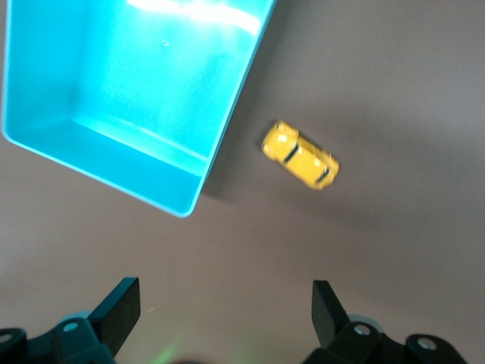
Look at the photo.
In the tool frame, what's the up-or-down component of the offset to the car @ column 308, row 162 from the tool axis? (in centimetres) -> 7.2 up
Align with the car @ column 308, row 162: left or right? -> right
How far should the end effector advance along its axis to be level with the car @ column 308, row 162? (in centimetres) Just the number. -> 21.3
